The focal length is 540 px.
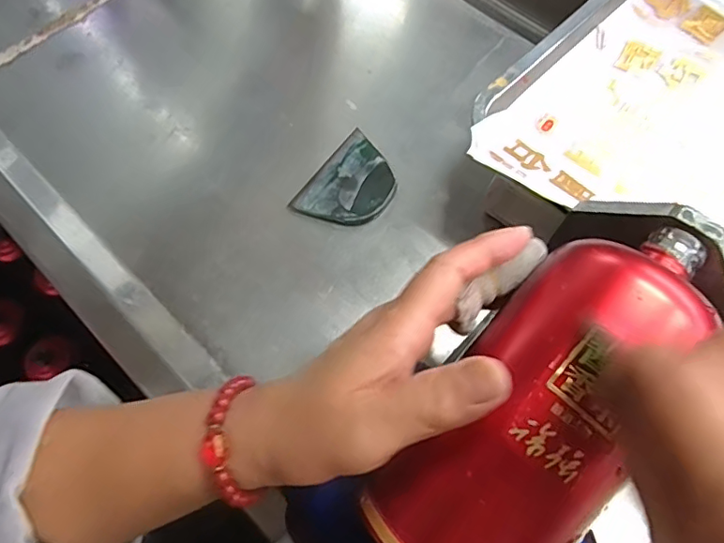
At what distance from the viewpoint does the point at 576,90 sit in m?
0.38

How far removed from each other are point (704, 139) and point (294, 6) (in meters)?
0.45

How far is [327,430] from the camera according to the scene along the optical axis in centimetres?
20.5

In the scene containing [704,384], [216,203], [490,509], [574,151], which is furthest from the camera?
[216,203]

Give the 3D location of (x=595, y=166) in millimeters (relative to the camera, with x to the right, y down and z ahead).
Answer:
(153, -70, 357)

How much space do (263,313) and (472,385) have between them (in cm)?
19.8

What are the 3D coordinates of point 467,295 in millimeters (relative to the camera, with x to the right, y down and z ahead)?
(49, 11, 253)

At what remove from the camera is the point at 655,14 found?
1.346ft

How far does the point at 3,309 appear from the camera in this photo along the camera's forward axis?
0.80m

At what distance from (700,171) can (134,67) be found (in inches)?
21.10

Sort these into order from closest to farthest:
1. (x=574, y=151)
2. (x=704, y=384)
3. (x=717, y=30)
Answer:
(x=704, y=384), (x=574, y=151), (x=717, y=30)

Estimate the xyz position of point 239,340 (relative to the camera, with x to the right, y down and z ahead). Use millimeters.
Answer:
(-82, 46, 359)

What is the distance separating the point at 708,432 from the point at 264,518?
24.2cm

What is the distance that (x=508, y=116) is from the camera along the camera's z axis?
0.36 meters

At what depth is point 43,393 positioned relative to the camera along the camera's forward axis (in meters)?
0.27

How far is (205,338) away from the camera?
1.169ft

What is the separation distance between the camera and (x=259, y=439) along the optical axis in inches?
8.58

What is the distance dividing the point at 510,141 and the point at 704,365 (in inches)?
8.91

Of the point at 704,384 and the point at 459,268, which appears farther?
the point at 459,268

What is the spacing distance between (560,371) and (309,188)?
0.794 ft

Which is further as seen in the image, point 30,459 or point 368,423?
point 30,459

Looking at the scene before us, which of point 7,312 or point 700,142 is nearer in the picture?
point 700,142

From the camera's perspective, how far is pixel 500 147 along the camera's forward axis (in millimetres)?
333
